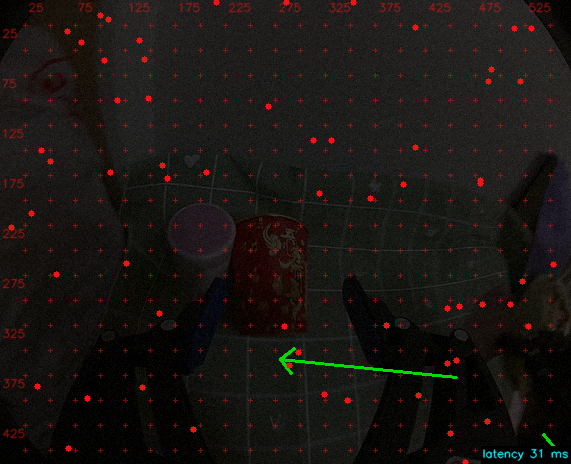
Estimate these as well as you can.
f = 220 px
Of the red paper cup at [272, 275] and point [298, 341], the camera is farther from point [298, 341].
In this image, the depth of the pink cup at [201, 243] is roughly 14 cm.
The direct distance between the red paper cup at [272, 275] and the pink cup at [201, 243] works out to 5 cm.
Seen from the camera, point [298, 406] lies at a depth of 14 cm.
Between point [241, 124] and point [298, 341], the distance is 20 cm.
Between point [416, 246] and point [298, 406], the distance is 22 cm.
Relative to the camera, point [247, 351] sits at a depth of 16 cm.
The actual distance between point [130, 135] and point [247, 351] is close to 21 cm.
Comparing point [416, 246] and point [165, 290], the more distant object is point [416, 246].
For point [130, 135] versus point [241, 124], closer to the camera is point [130, 135].
